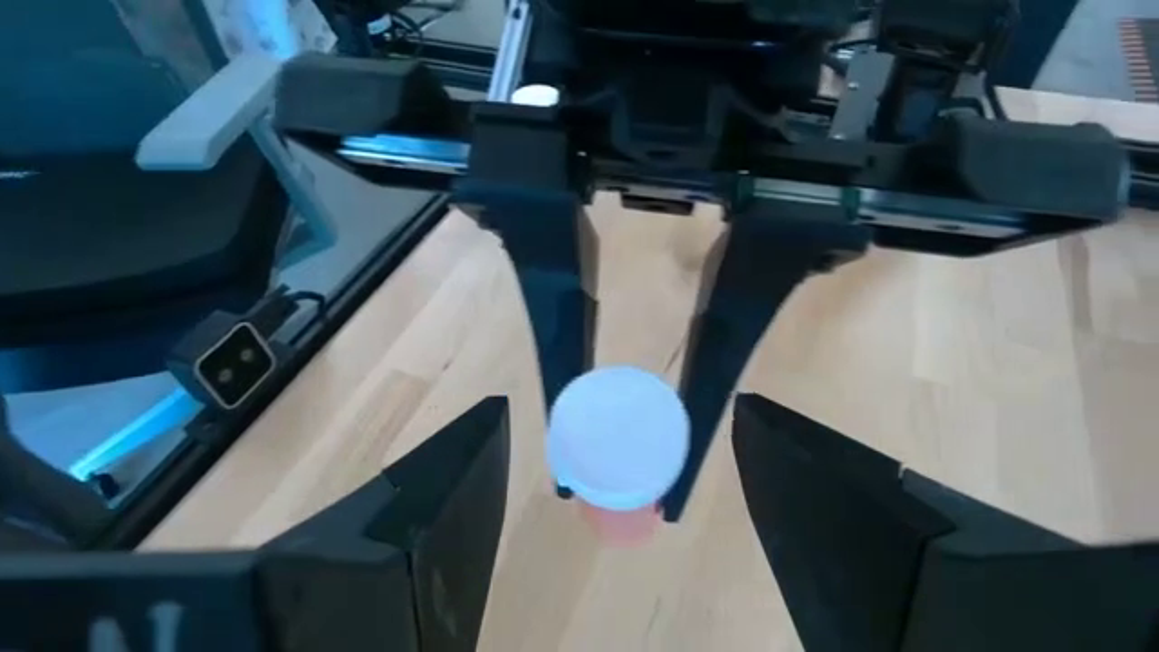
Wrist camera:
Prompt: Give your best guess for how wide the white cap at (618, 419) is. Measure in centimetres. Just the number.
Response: 2.5

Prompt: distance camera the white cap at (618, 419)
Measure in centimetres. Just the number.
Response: 10.6

